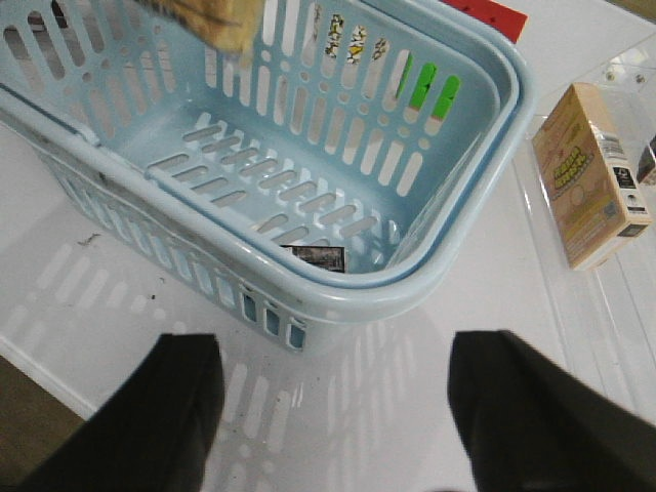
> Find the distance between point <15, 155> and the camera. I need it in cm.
44.7 cm
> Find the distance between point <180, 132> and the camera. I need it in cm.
48.1 cm
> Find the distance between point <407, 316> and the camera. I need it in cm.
42.2 cm
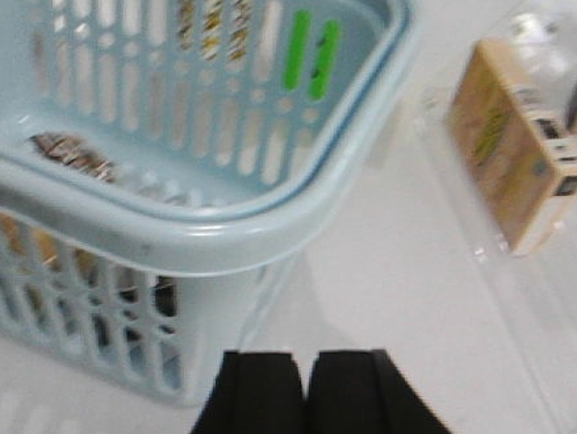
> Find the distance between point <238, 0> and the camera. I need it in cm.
39.1 cm
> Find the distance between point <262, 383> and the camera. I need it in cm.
10.1 cm
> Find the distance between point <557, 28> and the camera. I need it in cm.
53.7 cm
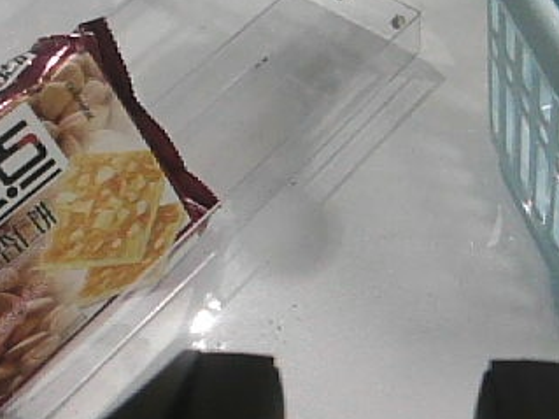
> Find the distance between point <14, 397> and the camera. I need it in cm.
40.1 cm
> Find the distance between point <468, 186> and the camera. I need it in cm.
46.4 cm
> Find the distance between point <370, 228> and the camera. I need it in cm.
45.6 cm
